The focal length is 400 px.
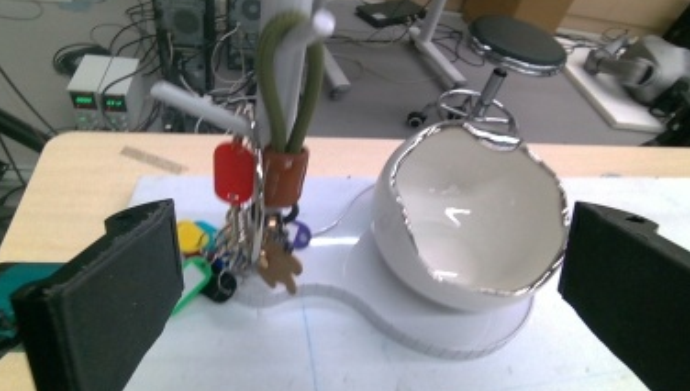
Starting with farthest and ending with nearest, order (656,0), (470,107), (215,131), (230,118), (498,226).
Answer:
1. (656,0)
2. (470,107)
3. (215,131)
4. (498,226)
5. (230,118)

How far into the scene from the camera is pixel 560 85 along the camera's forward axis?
213.0 centimetres

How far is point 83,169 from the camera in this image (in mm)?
354

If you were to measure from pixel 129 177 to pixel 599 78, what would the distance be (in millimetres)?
2514

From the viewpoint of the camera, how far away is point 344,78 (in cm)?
163.4

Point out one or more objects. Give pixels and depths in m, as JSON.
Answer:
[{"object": "white peg stand", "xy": [287, 37], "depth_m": 0.149}, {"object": "keys", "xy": [254, 230], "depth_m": 0.235}, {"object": "white shell-like bowl", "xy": [468, 217], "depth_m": 0.331}, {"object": "brown sleeve", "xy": [283, 177], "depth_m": 0.198}]

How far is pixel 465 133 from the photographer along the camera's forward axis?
0.918 ft

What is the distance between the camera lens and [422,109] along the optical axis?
1.638 meters

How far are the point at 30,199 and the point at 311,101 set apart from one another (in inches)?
11.49

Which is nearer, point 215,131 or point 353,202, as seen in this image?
point 353,202

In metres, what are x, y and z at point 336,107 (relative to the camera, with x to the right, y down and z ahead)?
(-0.035, -0.352, 1.596)

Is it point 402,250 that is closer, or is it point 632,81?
point 402,250

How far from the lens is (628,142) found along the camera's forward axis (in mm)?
1876

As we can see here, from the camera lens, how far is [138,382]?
0.234 m

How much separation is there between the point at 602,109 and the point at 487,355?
6.978 feet

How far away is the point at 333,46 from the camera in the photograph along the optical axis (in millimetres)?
1928

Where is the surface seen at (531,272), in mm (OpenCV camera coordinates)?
(125, 52, 272)

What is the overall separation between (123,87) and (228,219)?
1132mm
